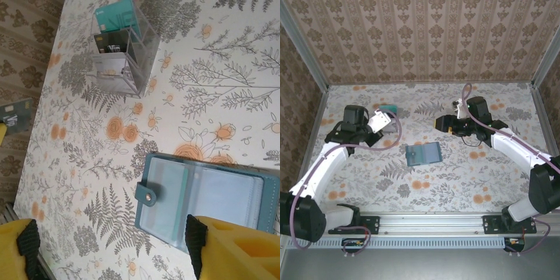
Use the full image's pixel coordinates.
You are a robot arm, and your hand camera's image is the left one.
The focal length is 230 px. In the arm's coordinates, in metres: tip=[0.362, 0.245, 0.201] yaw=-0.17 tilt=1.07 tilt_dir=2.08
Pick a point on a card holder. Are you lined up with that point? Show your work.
Card holder: pixel (208, 197)
Spot straight below the gripper: (259, 217)
Gap right in the picture: about -0.044 m
Gap up in the picture: about 0.021 m
Picture right, in the arm's axes = (cos(yaw), sin(yaw)) = (cos(-0.17), sin(-0.17)) = (0.986, -0.169)
Picture up, in the arm's axes = (-sin(yaw), cos(yaw)) = (0.169, 0.986)
Move = gap right * picture right + gap up * picture up = -0.044 * (0.986, -0.169) + 0.021 * (0.169, 0.986) = (-0.040, 0.028) m
Goal = tip + move = (0.362, 0.245) + (-0.040, 0.028) = (0.322, 0.273) m
Length of the move = sqrt((-0.040)^2 + 0.028^2) = 0.049 m
Lined up (within 0.02 m)? 0.049 >= 0.02, so no
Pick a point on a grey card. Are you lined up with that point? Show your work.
Grey card: pixel (11, 116)
Spot straight below the gripper: (259, 217)
Gap right in the picture: about -0.197 m
Gap up in the picture: about 0.120 m
Picture right, in the arm's axes = (cos(yaw), sin(yaw)) = (cos(-0.17), sin(-0.17)) = (0.986, -0.169)
Picture up, in the arm's axes = (-sin(yaw), cos(yaw)) = (0.169, 0.986)
Move = gap right * picture right + gap up * picture up = -0.197 * (0.986, -0.169) + 0.120 * (0.169, 0.986) = (-0.174, 0.152) m
Goal = tip + move = (0.362, 0.245) + (-0.174, 0.152) = (0.188, 0.397) m
Length of the move = sqrt((-0.174)^2 + 0.152^2) = 0.231 m
Lined up (within 0.02 m)? 0.231 >= 0.02, so no
